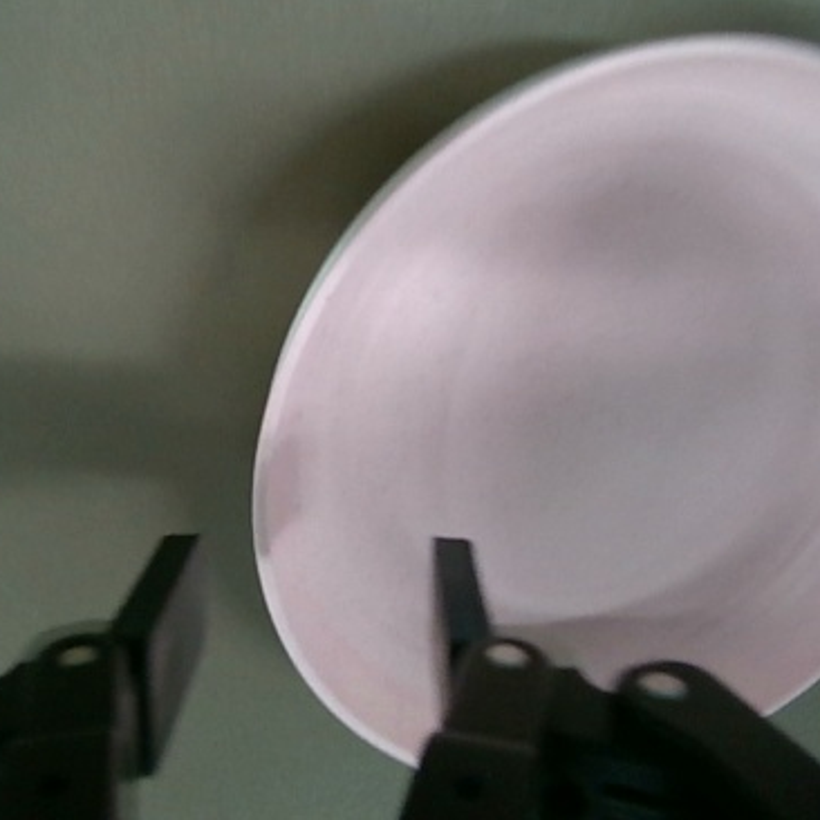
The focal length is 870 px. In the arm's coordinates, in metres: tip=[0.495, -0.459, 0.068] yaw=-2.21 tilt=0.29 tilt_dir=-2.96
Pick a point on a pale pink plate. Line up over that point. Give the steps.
Pale pink plate: pixel (662, 339)
Going straight down, the gripper lands at: (293, 542)
Offset right in the image ~ 0.096 m
Offset up in the image ~ 0.032 m
Image right, in the arm's axes = (cos(yaw), sin(yaw)) = (cos(-2.21), sin(-2.21)) = (-0.597, -0.803)
Image up, in the arm's axes = (-sin(yaw), cos(yaw)) = (0.803, -0.597)
Move = offset right * image right + offset up * image up = 0.096 * (-0.597, -0.803) + 0.032 * (0.803, -0.597) = (-0.032, -0.096) m
Target = tip + move = (0.495, -0.459) + (-0.032, -0.096) = (0.463, -0.555) m
Length of the move = sqrt((-0.032)**2 + (-0.096)**2) = 0.101 m
Already lined up (within 0.02 m)? 0.101 >= 0.02, so no
